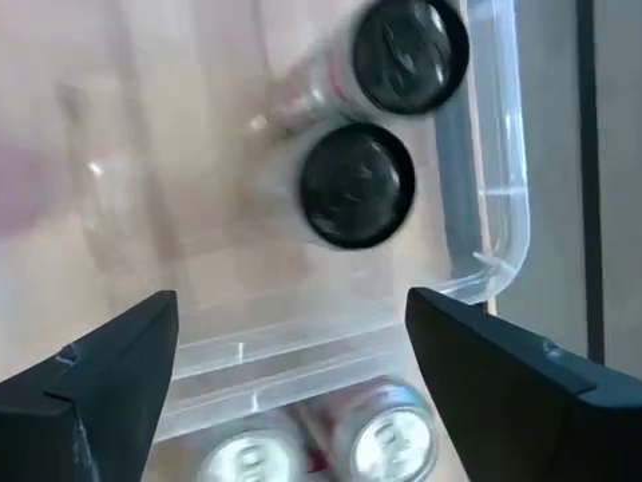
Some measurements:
Does the extended centerline of the gripper come within 2 inches of the black-topped can at column 340, row 176?
Yes

fingertips to the black-topped can at column 340, row 176, forward component along the approach axis only?
Around 3.3 inches

